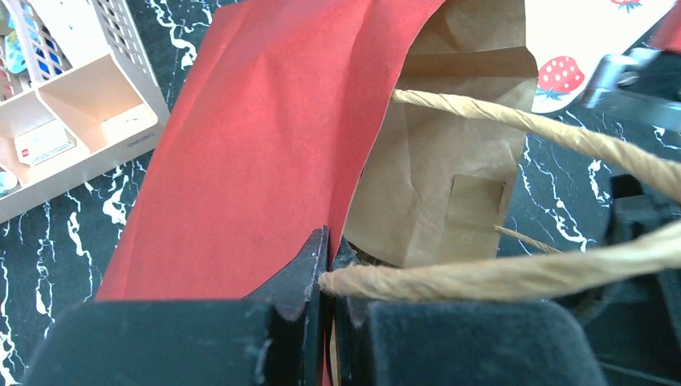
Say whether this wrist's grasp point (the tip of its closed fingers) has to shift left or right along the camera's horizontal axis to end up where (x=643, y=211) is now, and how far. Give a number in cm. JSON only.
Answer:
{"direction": "right", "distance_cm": 12.3}

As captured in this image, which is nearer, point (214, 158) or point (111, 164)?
point (214, 158)

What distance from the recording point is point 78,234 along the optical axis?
39.6 centimetres

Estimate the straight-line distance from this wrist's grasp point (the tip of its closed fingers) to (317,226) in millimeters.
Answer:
8

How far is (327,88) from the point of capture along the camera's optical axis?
16.7 cm

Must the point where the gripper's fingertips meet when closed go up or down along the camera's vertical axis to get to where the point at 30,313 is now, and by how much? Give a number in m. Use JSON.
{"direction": "down", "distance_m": 0.112}

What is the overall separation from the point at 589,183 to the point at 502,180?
170 millimetres

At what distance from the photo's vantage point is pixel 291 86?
17.7 cm

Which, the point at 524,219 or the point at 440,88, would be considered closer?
the point at 440,88

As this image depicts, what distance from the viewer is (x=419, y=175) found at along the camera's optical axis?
26.5cm

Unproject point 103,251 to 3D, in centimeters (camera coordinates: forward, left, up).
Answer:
(39.0, 26.1, -6.2)

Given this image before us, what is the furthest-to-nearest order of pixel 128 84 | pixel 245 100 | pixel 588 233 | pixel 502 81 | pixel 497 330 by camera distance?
1. pixel 128 84
2. pixel 588 233
3. pixel 502 81
4. pixel 245 100
5. pixel 497 330

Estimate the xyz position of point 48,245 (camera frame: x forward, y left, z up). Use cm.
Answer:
(39.7, 33.1, -5.7)

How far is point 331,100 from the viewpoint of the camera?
0.539ft

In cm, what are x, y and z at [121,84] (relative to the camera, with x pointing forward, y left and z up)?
(38.0, 23.5, 12.3)

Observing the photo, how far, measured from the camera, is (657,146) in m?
0.36

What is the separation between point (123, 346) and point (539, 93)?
44.0 centimetres

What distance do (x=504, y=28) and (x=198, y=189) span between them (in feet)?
0.63

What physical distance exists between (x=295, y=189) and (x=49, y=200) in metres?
0.40

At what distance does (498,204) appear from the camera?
26.1 centimetres

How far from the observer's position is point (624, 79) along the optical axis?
141 mm

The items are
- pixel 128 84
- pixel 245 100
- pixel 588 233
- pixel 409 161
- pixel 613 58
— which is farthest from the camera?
pixel 128 84

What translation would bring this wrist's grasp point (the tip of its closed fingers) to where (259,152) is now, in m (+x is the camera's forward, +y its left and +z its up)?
(0.028, 0.036, 0.041)

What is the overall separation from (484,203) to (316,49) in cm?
17.0

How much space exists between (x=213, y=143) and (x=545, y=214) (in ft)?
1.09

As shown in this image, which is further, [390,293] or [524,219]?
[524,219]

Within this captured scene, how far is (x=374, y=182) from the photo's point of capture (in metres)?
0.26
